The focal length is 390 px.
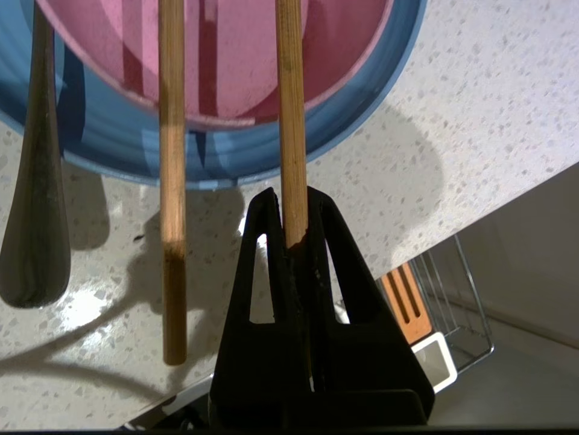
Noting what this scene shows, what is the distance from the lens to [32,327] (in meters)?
0.158

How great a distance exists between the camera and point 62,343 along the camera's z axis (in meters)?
0.162

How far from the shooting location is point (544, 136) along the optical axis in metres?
0.240

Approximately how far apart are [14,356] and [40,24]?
0.438ft

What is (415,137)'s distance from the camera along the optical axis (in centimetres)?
21.3

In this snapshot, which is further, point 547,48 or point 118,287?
point 547,48

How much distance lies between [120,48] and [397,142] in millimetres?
139

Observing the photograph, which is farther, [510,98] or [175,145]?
[510,98]

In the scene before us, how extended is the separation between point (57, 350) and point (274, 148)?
0.130m

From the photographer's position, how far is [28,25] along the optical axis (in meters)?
0.153

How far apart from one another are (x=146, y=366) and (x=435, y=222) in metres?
0.164

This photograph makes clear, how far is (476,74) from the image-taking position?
22.6 centimetres

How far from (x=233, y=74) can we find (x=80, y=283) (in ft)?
0.373

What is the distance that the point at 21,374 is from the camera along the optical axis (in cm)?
15.7

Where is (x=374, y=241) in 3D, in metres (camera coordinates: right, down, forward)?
(0.043, 0.013, 0.206)

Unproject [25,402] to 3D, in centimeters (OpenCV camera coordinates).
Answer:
(-11.4, 7.9, 15.8)

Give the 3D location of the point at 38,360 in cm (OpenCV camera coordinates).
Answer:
(-10.9, 6.2, 15.9)

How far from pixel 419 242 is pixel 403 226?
0.044 ft

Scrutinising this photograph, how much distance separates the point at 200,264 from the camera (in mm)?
180

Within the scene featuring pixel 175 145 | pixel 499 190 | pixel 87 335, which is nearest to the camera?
pixel 175 145

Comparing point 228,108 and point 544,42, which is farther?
point 544,42

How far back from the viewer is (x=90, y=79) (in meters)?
0.160

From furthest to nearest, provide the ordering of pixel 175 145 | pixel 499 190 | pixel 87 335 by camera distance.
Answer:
pixel 499 190
pixel 87 335
pixel 175 145
